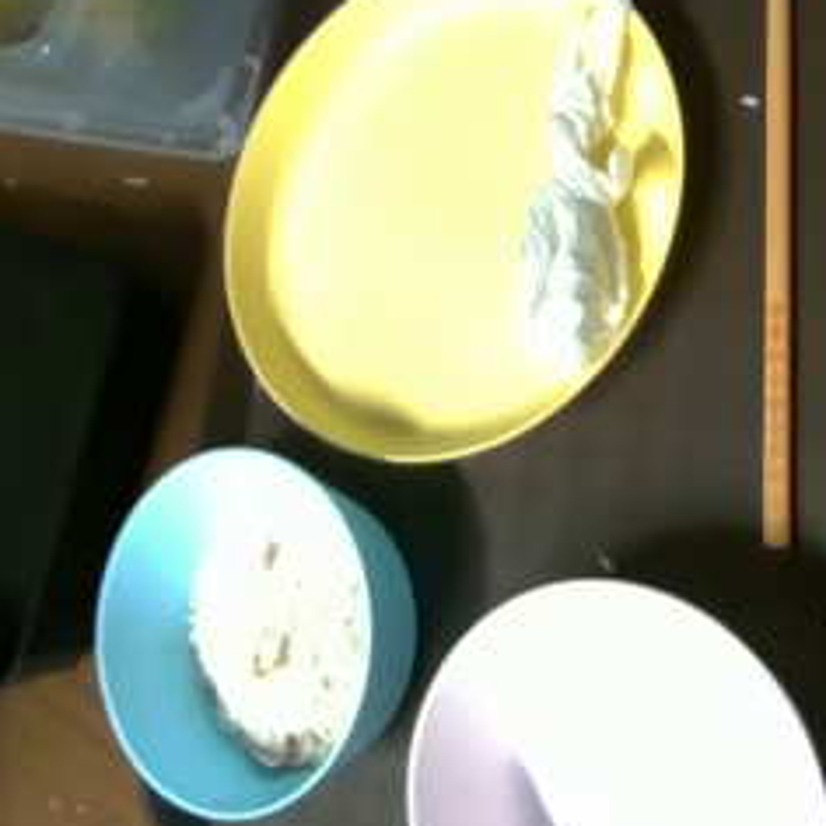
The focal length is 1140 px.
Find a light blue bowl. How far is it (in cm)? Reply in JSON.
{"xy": [236, 498], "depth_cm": 40.7}
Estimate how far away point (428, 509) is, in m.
0.40
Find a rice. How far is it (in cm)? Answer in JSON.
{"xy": [281, 610], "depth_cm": 40.4}
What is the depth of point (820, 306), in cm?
33.4
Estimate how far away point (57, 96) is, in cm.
49.2
